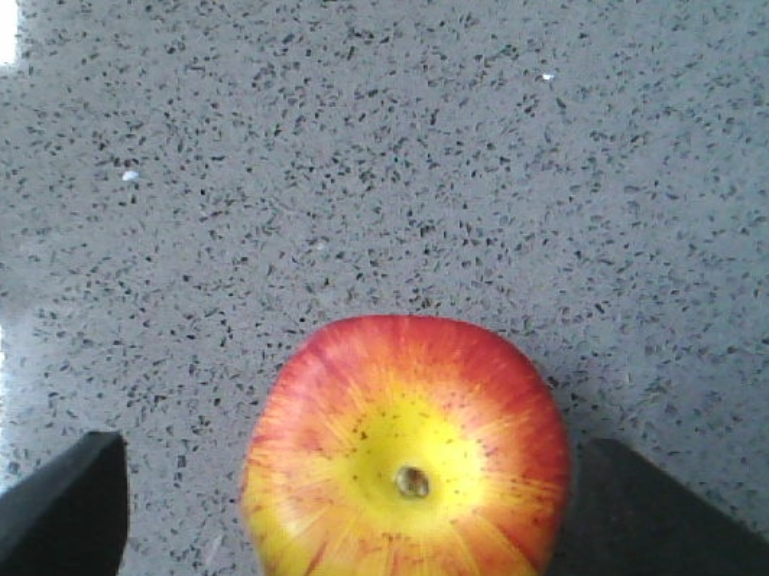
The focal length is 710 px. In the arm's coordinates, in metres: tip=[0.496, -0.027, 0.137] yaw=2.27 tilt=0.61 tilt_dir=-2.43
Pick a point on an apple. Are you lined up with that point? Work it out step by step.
Apple: pixel (424, 542)
Going straight down, the gripper lands at: (356, 487)
Error right in the image ≈ 0.011 m
Error up in the image ≈ -0.010 m
Image right, in the arm's axes = (cos(yaw), sin(yaw)) = (cos(2.27), sin(2.27)) = (-0.644, 0.765)
Image up, in the arm's axes = (-sin(yaw), cos(yaw)) = (-0.765, -0.644)
Move = error right × image right + error up × image up = 0.011 × (-0.644, 0.765) + (-0.010) × (-0.765, -0.644) = (0.001, 0.015) m
Target = tip + move = (0.496, -0.027) + (0.001, 0.015) = (0.497, -0.012) m
Distance to move = √(0.001² + 0.015²) = 0.015 m
Lined up (within 0.02 m)? 0.015 < 0.02, so yes
